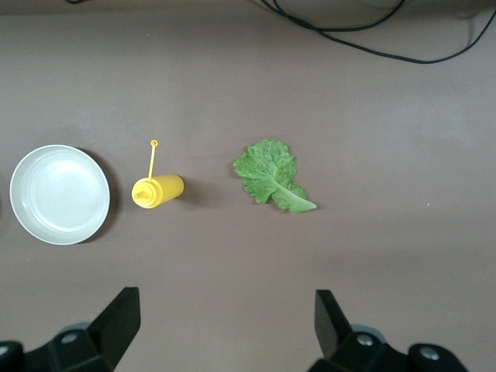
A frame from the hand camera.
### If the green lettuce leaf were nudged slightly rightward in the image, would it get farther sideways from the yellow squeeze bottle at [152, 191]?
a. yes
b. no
a. yes

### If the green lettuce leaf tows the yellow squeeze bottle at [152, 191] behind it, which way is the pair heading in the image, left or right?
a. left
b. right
b. right

